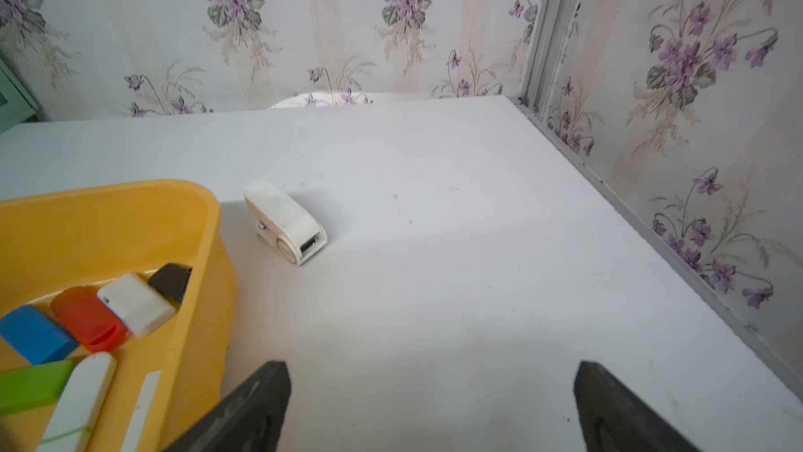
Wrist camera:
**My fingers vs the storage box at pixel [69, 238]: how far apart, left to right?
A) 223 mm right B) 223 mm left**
B

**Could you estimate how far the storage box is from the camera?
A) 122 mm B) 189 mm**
B

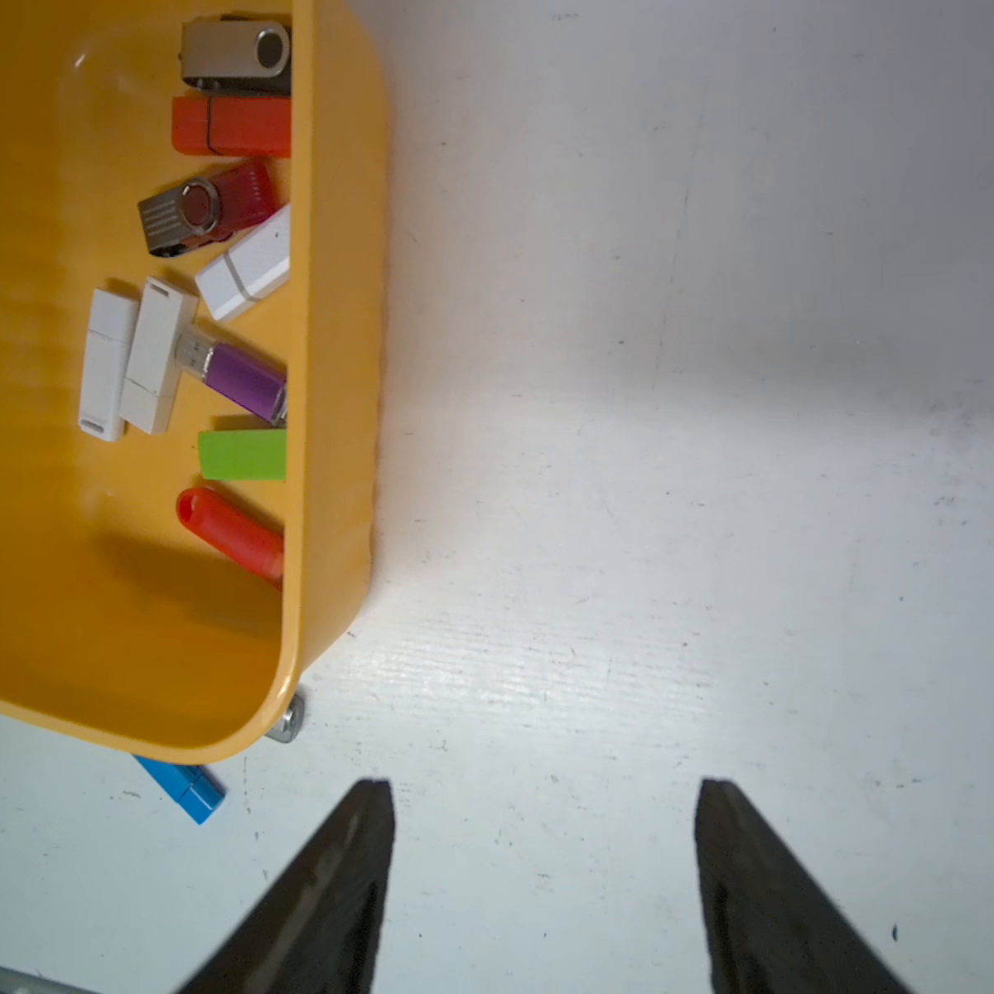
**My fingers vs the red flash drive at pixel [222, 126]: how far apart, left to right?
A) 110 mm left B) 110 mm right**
A

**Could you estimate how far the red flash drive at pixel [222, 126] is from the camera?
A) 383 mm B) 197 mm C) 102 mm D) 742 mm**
B

